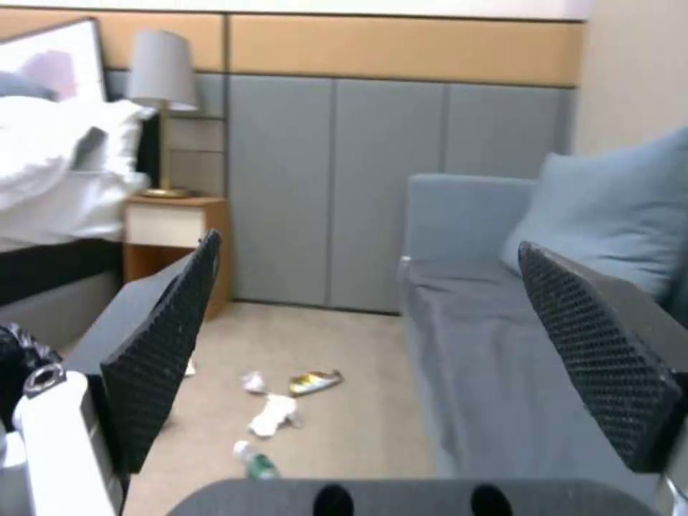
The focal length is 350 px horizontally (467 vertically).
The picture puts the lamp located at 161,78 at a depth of 1.5 m.
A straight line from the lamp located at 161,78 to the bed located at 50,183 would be 0.6 m long.
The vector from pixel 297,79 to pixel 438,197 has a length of 0.8 m.
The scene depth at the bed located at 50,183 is 1.2 m.
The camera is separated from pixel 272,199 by 1.8 m.
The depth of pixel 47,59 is 1.7 m.
